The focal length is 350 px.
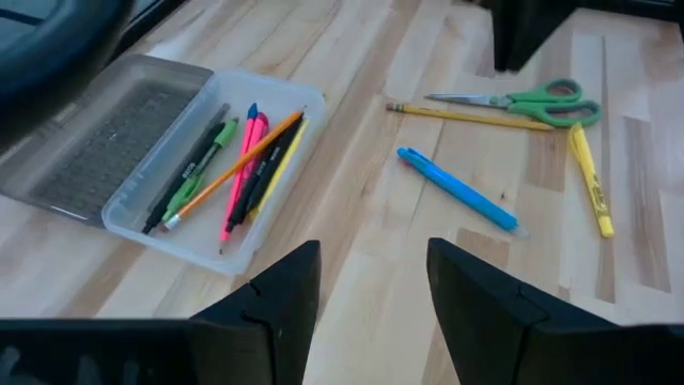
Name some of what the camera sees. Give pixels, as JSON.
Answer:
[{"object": "clear supply box", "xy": [267, 218]}]

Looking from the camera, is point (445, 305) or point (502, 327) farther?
point (445, 305)

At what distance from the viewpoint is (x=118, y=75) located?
0.43m

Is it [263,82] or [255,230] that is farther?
[263,82]

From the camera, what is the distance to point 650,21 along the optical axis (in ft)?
1.66

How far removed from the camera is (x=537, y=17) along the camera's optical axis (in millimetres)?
296

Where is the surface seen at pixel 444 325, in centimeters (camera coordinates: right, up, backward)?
(2.7, -3.5, -9.2)

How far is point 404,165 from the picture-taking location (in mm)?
365

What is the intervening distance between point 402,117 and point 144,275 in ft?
1.02

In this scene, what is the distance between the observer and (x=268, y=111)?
40.3 centimetres

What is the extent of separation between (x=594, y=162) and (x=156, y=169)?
0.45m

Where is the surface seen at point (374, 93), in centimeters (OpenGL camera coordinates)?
(3.7, 12.6, -42.8)

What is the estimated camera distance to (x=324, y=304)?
0.29m

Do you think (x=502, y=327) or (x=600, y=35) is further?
(x=600, y=35)

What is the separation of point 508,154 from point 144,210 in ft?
1.23

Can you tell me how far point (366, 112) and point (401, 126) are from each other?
4.6 centimetres

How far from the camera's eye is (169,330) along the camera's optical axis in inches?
1.36

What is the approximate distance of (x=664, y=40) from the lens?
0.48 m
